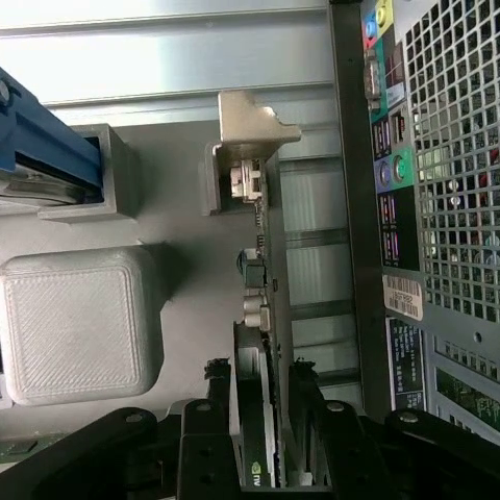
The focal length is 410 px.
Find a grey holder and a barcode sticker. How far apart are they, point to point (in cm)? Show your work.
Grey holder: at (120, 179), depth ≈ 18.2 cm
Barcode sticker: at (407, 296), depth ≈ 18.8 cm
Offset across the image ≈ 14.1 cm
Depth offset = 18.8 - 18.2 = 0.6 cm
Distance = √(offset across the image² + depth offset²) = √(14.1² + 0.6²) = 14.1 cm
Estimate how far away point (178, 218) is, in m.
0.215
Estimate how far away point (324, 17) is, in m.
0.218
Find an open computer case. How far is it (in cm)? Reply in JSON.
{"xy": [489, 208], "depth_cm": 12.9}
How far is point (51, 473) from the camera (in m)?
0.077
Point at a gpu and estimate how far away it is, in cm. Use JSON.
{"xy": [261, 311], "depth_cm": 14.6}
